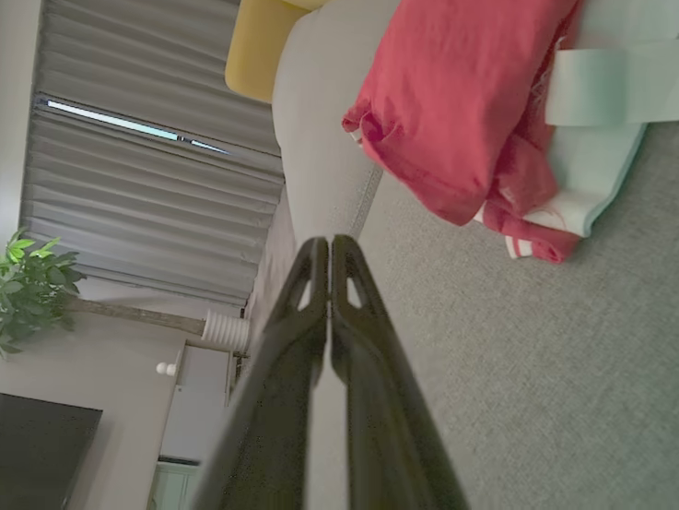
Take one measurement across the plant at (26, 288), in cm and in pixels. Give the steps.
Real span ≈ 67.2 cm
Opposite edges: (8, 244), (44, 329)
Apparent span = √((44 - 8)² + (329 - 244)²) = 92 px
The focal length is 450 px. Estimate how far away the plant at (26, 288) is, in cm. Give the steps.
Distance from the camera = focal length · real span / apparent span = 450 · 67.2 / 92 = 328.7 cm
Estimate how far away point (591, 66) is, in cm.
14.8
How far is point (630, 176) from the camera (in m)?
0.157
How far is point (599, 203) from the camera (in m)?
0.157
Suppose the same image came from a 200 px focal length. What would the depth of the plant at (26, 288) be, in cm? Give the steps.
Distance from the camera = focal length · real span / apparent span = 200 · 67.2 / 92 = 146.1 cm
